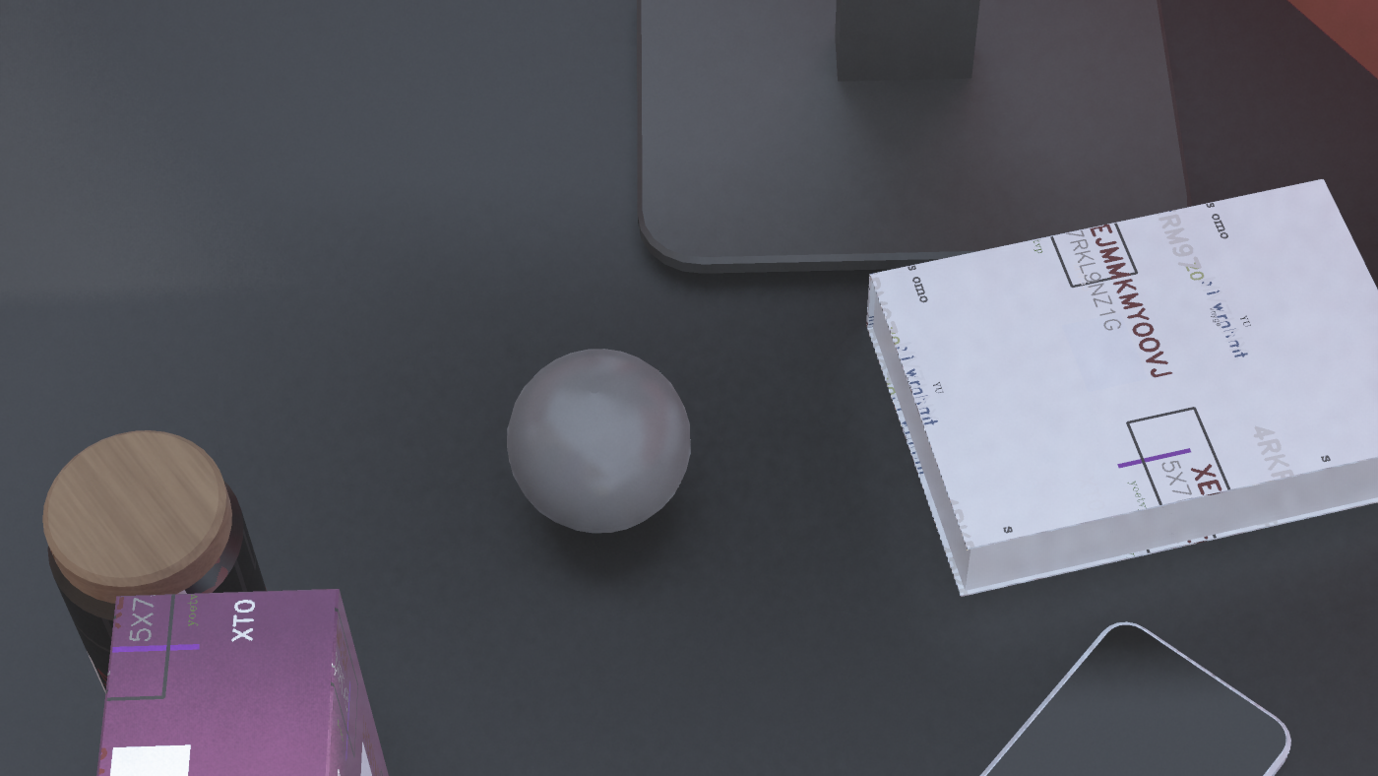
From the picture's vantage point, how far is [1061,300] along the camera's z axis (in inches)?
38.05

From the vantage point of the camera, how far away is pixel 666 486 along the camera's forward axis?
0.92 meters

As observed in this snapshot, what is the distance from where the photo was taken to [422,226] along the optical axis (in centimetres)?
103.5

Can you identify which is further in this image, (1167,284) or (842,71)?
(842,71)

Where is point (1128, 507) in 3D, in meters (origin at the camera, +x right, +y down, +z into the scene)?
(0.156, 0.042, 0.915)

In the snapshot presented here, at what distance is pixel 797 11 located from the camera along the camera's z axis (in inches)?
42.63

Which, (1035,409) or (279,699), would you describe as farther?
(1035,409)

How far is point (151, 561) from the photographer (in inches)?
30.93

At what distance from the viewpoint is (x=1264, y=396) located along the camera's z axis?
94.1cm

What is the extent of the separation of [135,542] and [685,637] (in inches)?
8.75

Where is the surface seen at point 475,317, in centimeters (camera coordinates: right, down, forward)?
(-8.3, -2.8, 101.0)

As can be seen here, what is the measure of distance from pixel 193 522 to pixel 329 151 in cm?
29.9

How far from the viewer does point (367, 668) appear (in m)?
0.92

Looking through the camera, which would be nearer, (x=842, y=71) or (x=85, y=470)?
(x=85, y=470)

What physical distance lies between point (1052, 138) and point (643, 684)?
290mm

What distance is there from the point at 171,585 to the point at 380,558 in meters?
0.17

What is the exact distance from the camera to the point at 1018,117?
41.27 inches
